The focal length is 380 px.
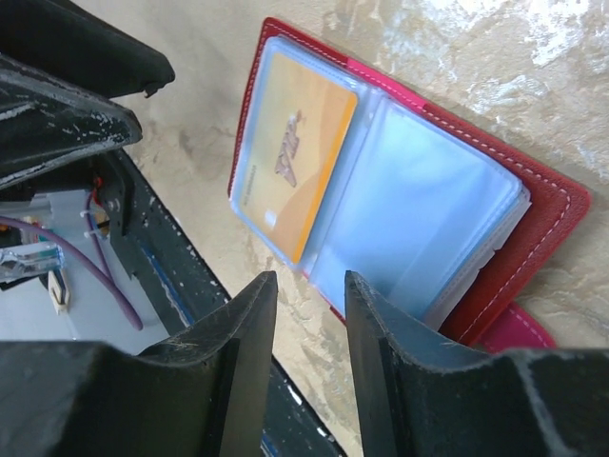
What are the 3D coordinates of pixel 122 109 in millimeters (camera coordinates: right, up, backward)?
(-73, 48, -143)

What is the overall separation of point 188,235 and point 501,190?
24.4 centimetres

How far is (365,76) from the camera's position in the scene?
0.14m

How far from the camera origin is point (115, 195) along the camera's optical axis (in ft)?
1.23

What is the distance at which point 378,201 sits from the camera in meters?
0.14

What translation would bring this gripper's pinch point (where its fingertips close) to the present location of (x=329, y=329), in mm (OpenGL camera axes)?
(11, -32, -46)

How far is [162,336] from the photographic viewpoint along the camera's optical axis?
1.204 feet

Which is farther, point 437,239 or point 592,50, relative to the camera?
point 437,239

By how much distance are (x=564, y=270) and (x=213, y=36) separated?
0.21 metres

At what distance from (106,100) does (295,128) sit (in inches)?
2.98

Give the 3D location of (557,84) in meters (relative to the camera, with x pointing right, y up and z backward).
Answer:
(0.069, 0.042, -0.104)

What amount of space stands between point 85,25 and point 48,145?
59 millimetres

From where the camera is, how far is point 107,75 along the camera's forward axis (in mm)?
180

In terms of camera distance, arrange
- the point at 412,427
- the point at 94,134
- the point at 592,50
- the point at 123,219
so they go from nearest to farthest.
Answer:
the point at 412,427
the point at 592,50
the point at 94,134
the point at 123,219

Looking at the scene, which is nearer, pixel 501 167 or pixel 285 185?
pixel 501 167

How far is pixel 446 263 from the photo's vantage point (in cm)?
12.4

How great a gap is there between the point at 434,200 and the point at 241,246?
0.15 m

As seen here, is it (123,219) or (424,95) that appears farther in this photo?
(123,219)

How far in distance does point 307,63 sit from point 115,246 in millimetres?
357

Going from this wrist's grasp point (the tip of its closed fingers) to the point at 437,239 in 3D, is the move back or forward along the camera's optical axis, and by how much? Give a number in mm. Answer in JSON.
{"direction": "back", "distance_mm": 24}

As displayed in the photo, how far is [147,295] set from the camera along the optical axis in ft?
1.23

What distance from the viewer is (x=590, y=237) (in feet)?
0.34

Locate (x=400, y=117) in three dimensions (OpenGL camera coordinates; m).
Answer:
(0.031, 0.041, -0.130)

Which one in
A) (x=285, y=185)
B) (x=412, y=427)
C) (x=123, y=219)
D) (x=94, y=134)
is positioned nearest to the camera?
(x=412, y=427)

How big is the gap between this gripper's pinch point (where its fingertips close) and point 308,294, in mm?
54

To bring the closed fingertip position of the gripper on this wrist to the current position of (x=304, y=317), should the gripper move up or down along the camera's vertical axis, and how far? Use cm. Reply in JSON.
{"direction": "down", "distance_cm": 2.8}

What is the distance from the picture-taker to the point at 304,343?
0.21 m
